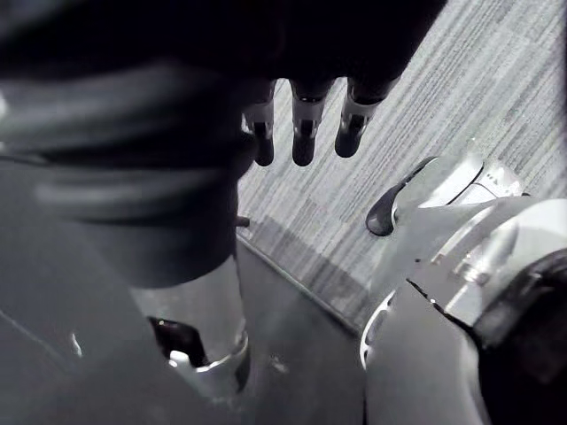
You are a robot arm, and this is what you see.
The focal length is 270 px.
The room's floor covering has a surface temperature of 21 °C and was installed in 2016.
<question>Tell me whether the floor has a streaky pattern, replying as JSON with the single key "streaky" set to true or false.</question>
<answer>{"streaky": true}</answer>
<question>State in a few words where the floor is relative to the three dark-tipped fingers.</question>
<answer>Beneath the fingers</answer>
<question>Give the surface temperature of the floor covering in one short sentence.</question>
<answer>The floor covering's surface temperature is 21 °C.</answer>
<question>Figure out whether the spot at pixel 404,275 or the spot at pixel 475,264 is nearer the camera.</question>
<answer>The spot at pixel 475,264.</answer>
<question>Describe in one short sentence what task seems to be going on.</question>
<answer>A robot seems to be holding its hand over the edge of a dark surface, but no clear task can be made out.</answer>
<question>Is the spot at pixel 464,232 or is the grey striped floor at 461,98 the farther one from the camera?</question>
<answer>The grey striped floor at 461,98.</answer>
